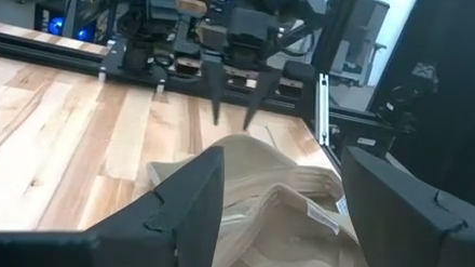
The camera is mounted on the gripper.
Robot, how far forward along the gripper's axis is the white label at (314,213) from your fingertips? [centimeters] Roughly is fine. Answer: 15 centimeters or so.
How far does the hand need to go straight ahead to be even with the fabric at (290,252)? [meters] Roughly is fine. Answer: The fabric at (290,252) is 0.15 meters ahead.
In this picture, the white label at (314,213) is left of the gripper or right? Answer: Confirmed: right.
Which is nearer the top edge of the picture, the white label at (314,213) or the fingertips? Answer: The fingertips are nearer the top of the picture than the white label at (314,213).
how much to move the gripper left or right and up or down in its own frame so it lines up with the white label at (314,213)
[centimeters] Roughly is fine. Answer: The gripper should go 4 centimeters to the right and 14 centimeters down.
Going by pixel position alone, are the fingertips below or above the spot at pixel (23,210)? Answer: The fingertips appear above the spot at pixel (23,210) in the shot.
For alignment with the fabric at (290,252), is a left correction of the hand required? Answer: no
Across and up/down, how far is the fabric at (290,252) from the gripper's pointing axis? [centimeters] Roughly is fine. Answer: The alignment correction needed for the fabric at (290,252) in the end effector's frame is 2 centimeters to the right and 17 centimeters down.
